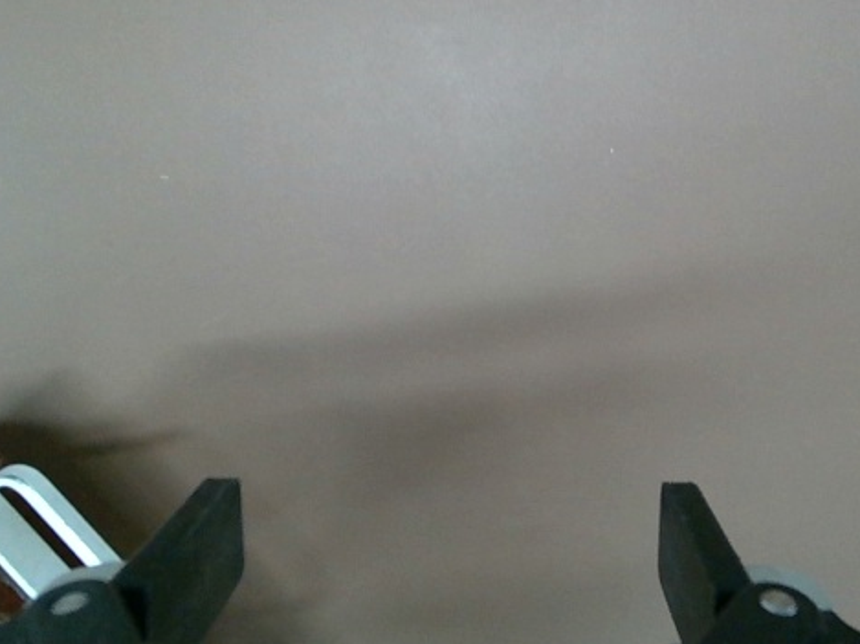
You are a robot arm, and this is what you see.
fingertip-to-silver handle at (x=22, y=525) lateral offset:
left: 25.2cm
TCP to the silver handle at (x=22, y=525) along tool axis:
21.0cm
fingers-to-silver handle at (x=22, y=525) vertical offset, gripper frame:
down: 14.9cm
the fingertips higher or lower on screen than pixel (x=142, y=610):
higher
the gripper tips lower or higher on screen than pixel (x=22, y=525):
higher
